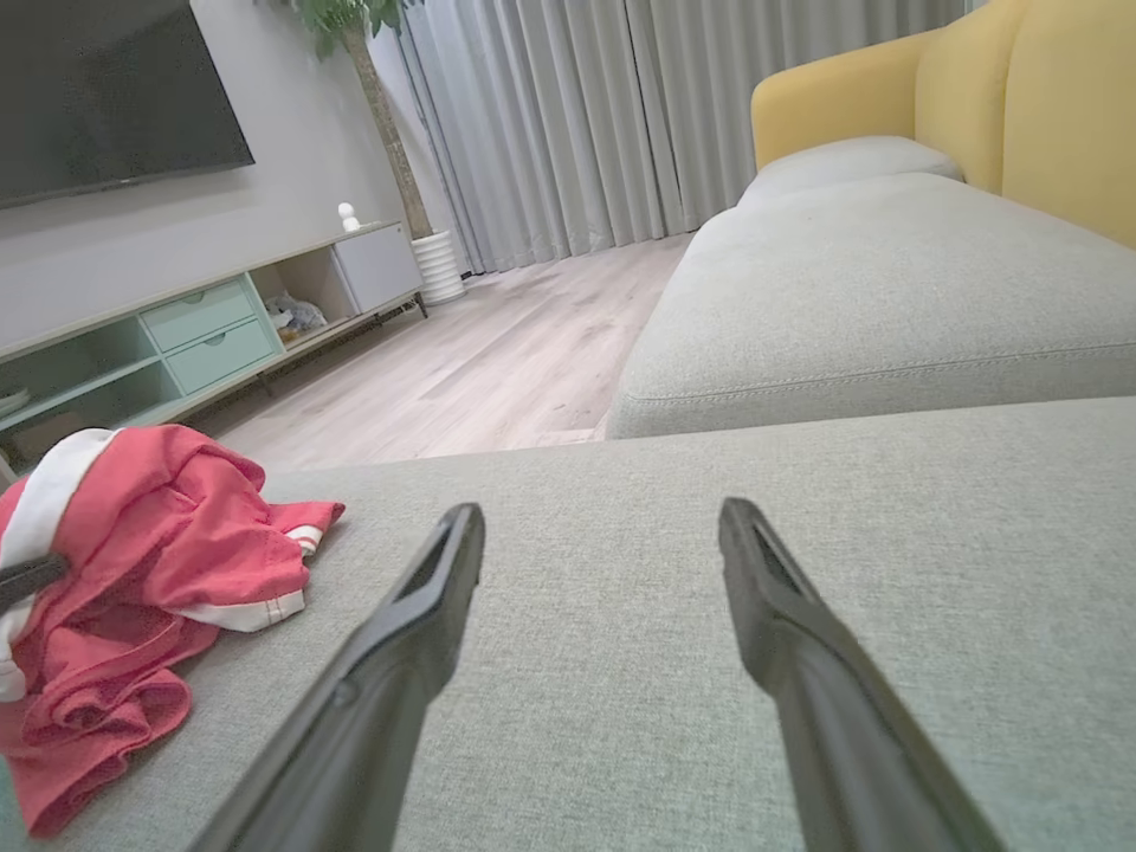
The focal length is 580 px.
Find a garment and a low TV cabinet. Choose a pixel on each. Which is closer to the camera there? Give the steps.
Garment: pixel (154, 533), depth ~ 28.7 cm
Low TV cabinet: pixel (154, 343), depth ~ 181.8 cm
Comparison: 28.7 < 181.8
Closer: garment
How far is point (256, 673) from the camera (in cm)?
26.2
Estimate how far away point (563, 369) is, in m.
1.744
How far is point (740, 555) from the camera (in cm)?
9.1
